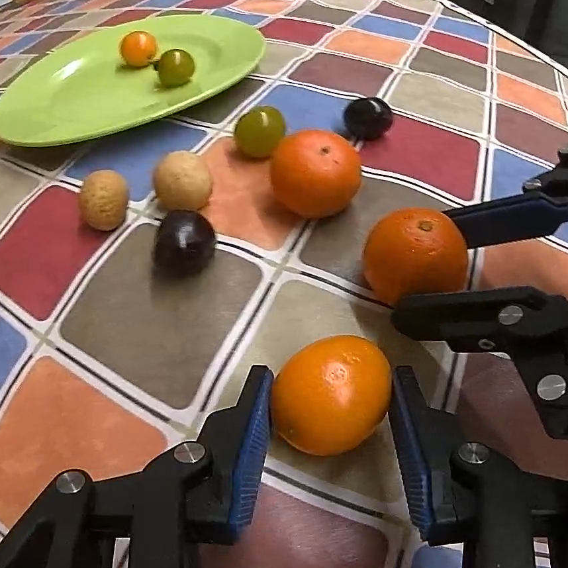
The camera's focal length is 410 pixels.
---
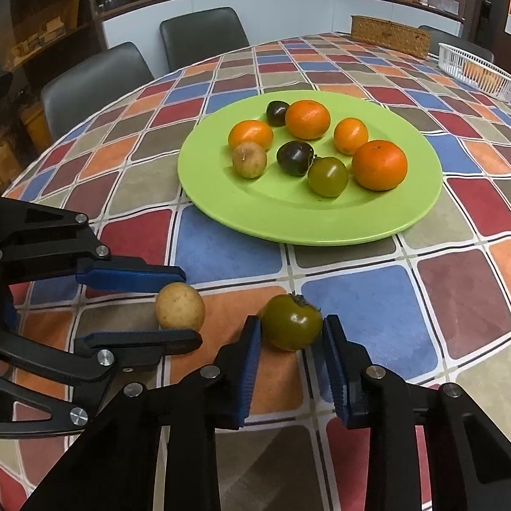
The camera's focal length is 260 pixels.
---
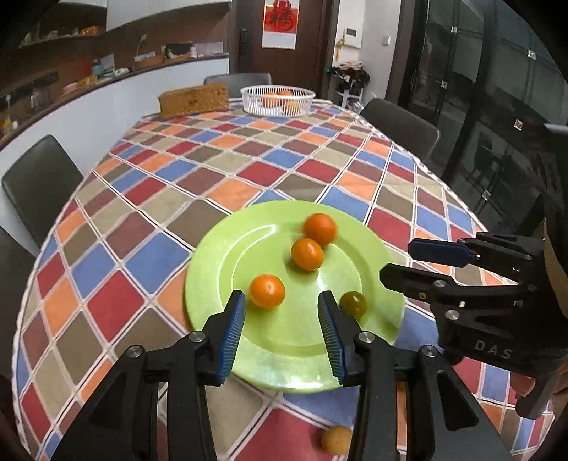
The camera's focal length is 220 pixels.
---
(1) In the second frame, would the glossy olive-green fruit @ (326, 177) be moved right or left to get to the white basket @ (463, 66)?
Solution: right
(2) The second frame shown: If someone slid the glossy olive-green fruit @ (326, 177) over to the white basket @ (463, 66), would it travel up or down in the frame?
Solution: up
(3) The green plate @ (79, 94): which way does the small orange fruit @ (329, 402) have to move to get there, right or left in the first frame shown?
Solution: left
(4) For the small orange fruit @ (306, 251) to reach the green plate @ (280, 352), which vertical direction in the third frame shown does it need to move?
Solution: down
